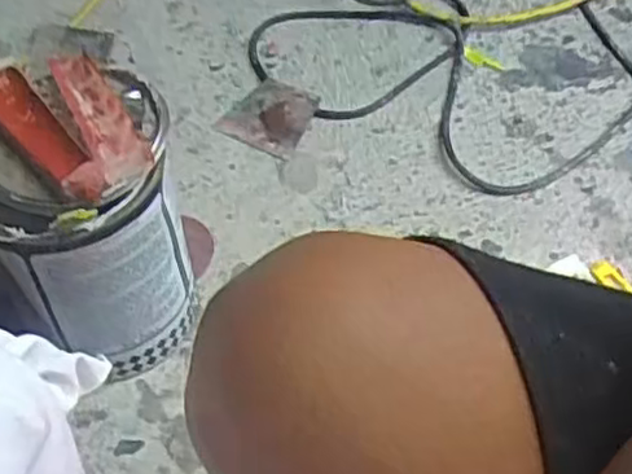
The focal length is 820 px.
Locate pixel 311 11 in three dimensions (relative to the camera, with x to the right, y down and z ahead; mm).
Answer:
(-6, -279, 1018)

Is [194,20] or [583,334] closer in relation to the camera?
[583,334]

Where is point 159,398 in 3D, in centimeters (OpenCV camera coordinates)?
(-13.8, 14.2, 72.7)

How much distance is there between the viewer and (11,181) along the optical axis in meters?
0.61

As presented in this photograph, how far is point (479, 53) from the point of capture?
0.99 m

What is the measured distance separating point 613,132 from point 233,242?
1.429 ft

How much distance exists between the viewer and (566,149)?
88.9 centimetres

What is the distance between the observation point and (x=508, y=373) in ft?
0.87

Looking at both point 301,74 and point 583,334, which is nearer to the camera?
point 583,334

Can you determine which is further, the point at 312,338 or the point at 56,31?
the point at 56,31

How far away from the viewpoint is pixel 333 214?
850mm

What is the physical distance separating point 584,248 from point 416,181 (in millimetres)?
182

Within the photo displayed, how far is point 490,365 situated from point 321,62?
736 millimetres

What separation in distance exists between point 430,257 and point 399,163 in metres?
0.60

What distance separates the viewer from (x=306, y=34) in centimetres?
101.1

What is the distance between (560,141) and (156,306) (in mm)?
476

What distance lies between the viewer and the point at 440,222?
2.757ft

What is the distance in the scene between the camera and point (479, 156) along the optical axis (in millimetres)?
883

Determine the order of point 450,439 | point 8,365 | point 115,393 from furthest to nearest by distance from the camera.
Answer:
point 115,393
point 8,365
point 450,439

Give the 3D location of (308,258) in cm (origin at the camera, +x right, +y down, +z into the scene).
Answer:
(-0.2, 0.7, 28.5)

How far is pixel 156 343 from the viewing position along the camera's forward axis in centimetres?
72.3

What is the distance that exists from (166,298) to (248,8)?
1.617 feet

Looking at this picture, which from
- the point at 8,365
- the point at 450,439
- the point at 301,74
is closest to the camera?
the point at 450,439
